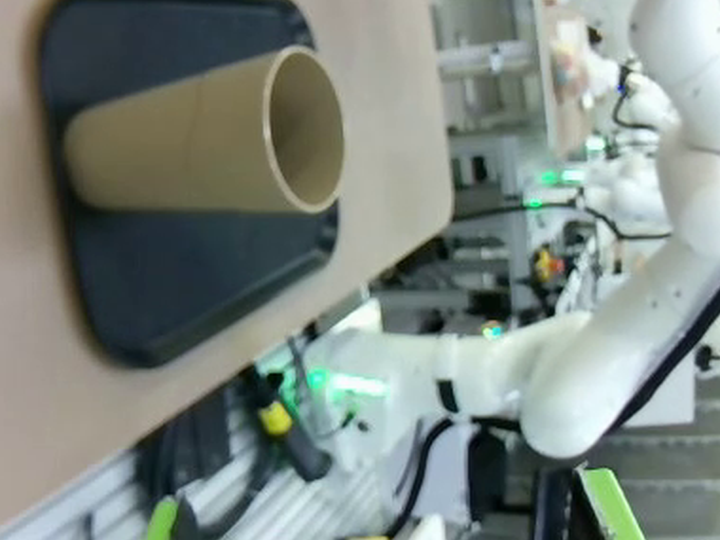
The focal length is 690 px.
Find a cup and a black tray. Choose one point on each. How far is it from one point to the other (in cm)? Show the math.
Cup: at (243, 137), depth ~ 32.2 cm
Black tray: at (167, 279), depth ~ 48.7 cm
Gap across the image ~ 10.6 cm
Depth gap = 48.7 - 32.2 = 16.5 cm
Total distance = sqrt(gap across the image**2 + depth gap**2) = sqrt(10.6**2 + 16.5**2) = 19.6 cm
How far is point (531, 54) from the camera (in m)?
2.10
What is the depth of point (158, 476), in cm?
66.0
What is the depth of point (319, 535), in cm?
96.8
